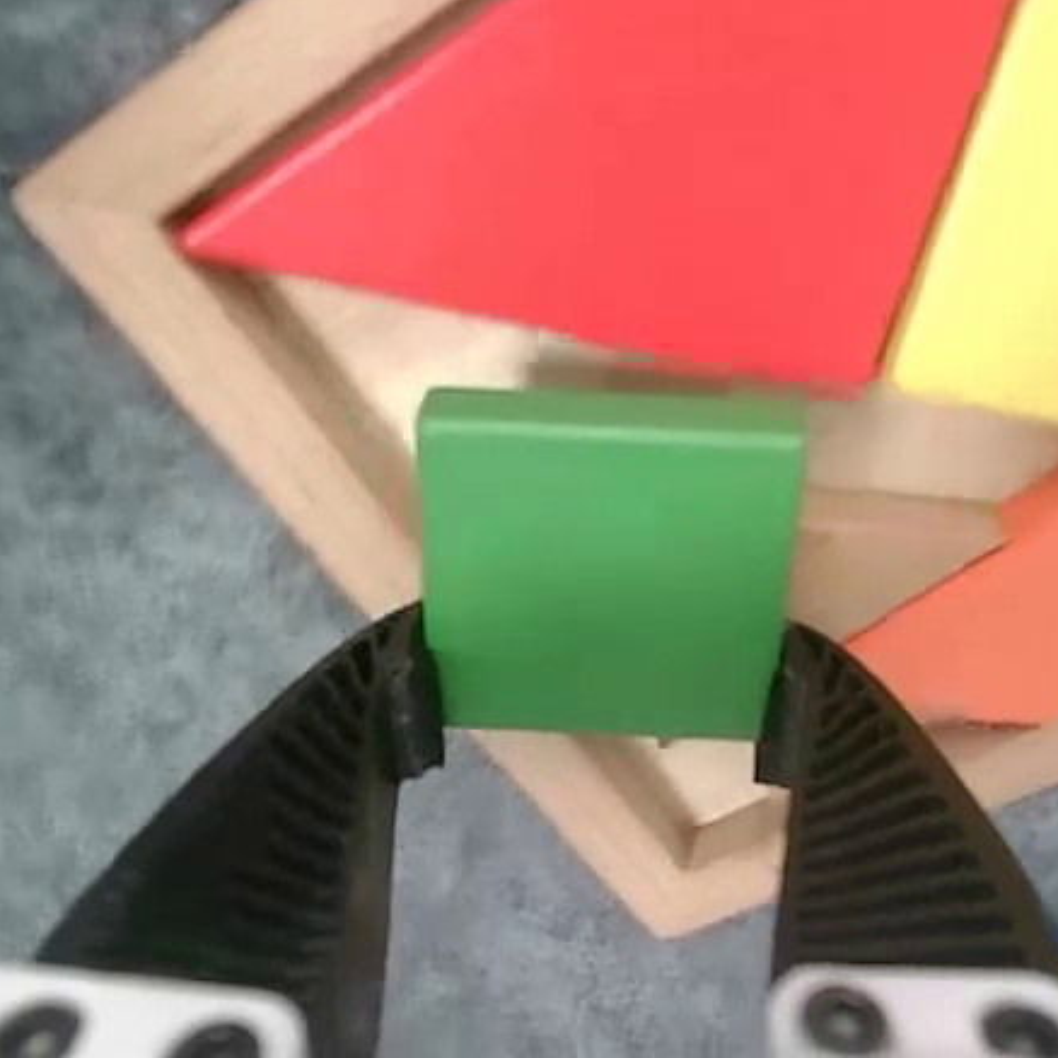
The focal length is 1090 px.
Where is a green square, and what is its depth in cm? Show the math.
Pixel: (607, 551)
Opposite edges: (427, 558), (789, 569)
Span in the image = √((789 − 427)² + (569 − 558)²) = 362 px
Physical span ≈ 3.6 cm
Depth = focal length × physical span / span in the image = 1090 × 3.6 / 362 = 10.8 cm
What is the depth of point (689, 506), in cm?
10.6
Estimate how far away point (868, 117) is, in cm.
9.6
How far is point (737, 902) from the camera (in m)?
0.14
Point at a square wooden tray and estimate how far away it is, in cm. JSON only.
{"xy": [305, 375], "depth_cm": 11.5}
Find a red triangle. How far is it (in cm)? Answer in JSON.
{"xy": [682, 150], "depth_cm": 9.8}
